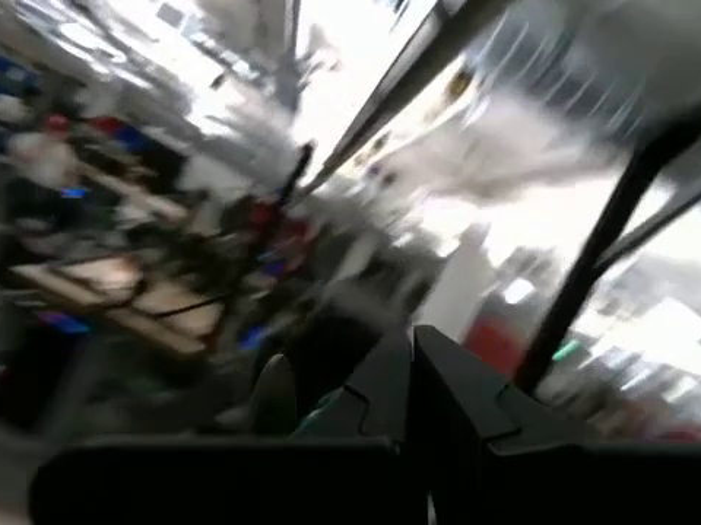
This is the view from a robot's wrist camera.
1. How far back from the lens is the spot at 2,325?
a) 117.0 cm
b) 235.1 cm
b)
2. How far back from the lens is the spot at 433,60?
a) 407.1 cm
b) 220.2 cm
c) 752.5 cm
b)
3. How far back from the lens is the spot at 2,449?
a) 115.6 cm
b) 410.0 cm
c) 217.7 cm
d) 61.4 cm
c)
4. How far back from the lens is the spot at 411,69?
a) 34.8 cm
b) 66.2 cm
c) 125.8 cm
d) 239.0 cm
d)
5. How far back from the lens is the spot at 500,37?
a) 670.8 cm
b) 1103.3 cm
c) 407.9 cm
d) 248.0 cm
d)
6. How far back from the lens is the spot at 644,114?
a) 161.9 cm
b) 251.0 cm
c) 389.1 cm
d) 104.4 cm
b)
